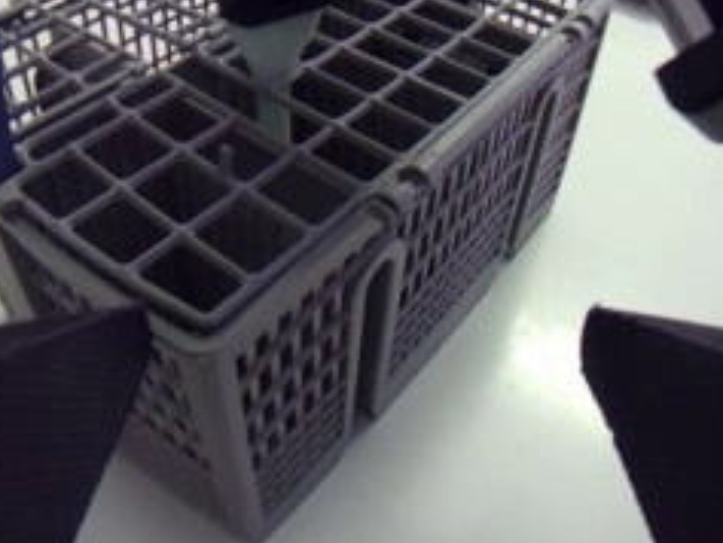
Input: Does the camera see pixel (642,443) from a shorter distance than the basket at (330,202)? Answer in JSON.
Output: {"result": true}
Input: Find the real distance, not the image one, between the basket at (330,202) and pixel (642,443). In millimeters, please. Answer in JSON.
Output: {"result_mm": 89}
Input: I wonder if pixel (358,416) is further away from the camera than pixel (416,89). Answer in JSON.
Output: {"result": true}
Input: Based on this photo, what's the distance between pixel (611,273) and pixel (349,425) (millimeters)? Answer in JSON.
Output: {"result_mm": 142}
